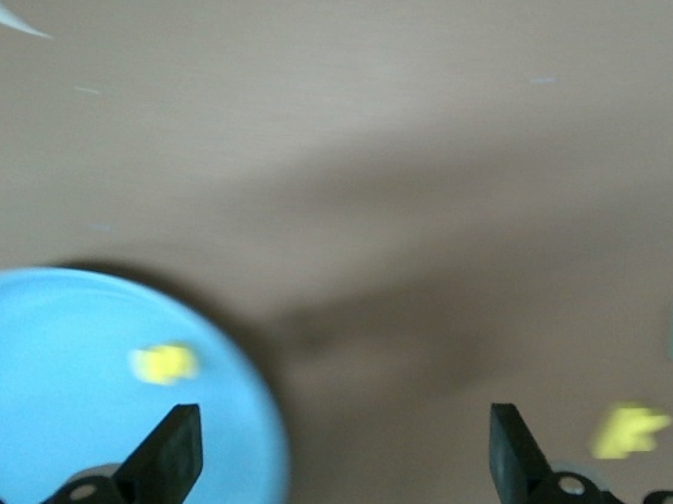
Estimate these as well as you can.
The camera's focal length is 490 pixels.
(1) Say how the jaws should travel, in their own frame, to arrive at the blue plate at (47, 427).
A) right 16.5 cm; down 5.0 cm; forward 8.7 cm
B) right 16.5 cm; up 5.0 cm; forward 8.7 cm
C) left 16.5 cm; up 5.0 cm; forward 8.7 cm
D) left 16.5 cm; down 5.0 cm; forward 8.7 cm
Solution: D
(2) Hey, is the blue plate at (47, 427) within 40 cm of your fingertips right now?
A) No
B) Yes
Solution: B
